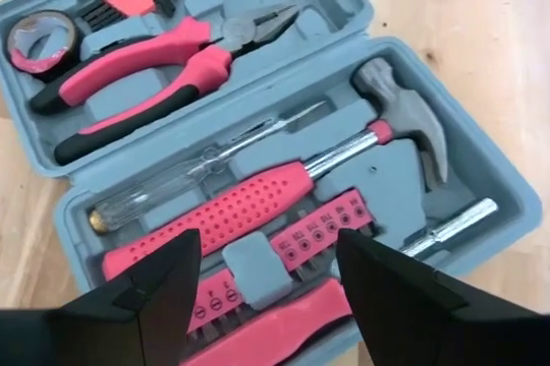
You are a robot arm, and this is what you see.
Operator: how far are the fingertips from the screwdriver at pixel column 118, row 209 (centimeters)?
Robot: 8.6 centimetres
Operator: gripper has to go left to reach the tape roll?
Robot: yes
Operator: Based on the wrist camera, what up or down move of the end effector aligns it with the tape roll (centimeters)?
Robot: up by 7.7 centimetres
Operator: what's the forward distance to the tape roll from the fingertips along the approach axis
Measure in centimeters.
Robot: 12.0 centimetres
